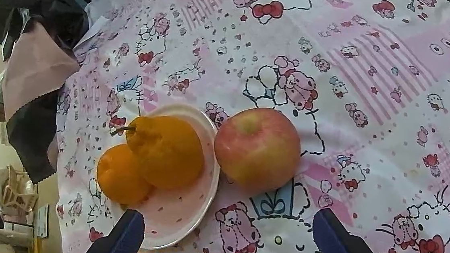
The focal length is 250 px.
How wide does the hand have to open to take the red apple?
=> ~7.5 cm.
